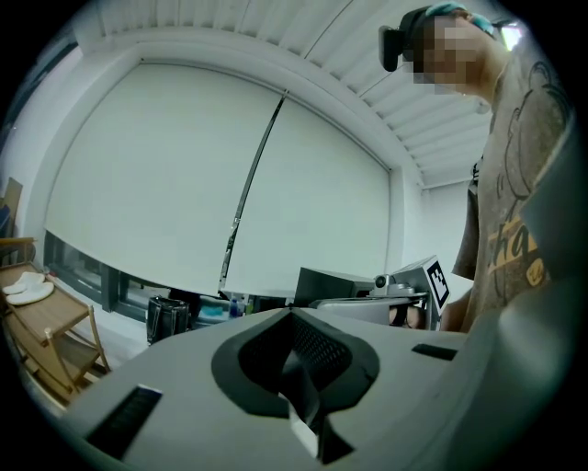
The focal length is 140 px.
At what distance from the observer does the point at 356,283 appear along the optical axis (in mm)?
436

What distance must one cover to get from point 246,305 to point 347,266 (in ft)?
3.276

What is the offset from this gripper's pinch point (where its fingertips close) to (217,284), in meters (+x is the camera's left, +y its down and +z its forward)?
(0.467, 0.239, 0.630)

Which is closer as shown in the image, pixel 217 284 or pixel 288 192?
pixel 217 284

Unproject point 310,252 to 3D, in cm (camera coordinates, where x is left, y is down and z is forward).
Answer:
(-12.6, 12.7, 103.9)

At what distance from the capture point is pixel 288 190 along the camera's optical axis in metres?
0.972

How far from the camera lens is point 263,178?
2.923 feet

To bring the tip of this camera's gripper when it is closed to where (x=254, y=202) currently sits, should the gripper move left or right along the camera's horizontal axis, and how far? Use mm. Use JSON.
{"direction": "left", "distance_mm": 261}

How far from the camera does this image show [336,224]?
117.0 cm

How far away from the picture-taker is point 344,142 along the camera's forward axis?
4.287 ft

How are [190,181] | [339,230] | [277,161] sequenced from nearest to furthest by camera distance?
[190,181]
[277,161]
[339,230]

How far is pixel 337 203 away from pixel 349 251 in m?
0.454

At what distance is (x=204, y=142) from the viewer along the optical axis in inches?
28.01

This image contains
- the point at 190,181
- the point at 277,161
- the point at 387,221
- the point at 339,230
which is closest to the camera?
the point at 190,181

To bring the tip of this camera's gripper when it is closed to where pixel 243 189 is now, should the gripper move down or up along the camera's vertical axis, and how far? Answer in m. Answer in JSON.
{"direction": "up", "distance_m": 0.351}

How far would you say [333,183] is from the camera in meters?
1.176

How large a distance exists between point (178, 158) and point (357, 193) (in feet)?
5.045

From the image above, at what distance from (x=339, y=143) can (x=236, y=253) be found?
4.677 feet

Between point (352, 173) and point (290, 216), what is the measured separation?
0.884 metres

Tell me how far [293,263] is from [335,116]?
1560 mm

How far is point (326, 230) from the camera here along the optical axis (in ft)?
3.661

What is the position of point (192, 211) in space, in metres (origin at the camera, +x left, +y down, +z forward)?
(0.590, -0.143, 0.693)

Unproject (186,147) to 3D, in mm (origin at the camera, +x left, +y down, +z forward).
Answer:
(683, -561, 663)

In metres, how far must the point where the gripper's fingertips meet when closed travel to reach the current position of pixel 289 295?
0.920

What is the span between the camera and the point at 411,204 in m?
1.627

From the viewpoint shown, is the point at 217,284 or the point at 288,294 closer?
the point at 217,284

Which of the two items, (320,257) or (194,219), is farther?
(320,257)
